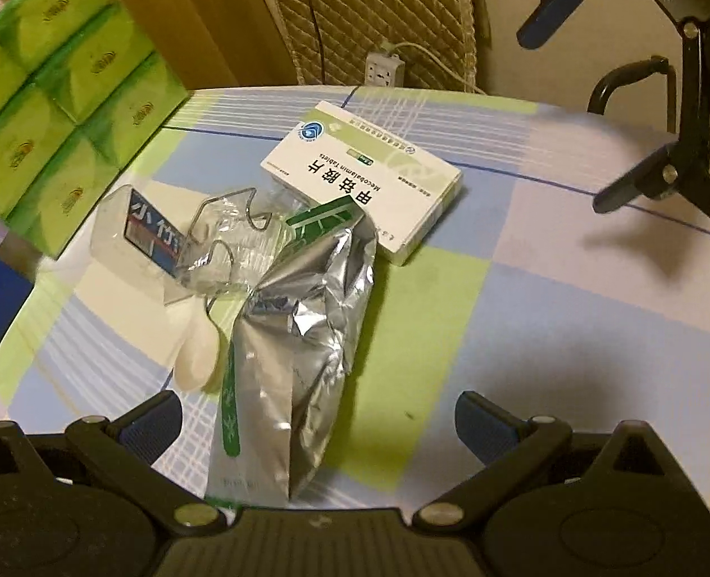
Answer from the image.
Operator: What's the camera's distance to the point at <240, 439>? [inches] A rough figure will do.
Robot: ~8 inches
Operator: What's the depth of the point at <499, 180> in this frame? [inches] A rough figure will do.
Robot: ~11 inches
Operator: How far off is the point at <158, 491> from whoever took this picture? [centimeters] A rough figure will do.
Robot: ~6 centimeters
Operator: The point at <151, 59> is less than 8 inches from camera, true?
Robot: No
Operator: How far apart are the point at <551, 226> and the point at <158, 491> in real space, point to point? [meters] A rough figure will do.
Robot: ~0.26 meters
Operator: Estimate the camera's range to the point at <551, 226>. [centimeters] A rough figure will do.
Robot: ~25 centimeters
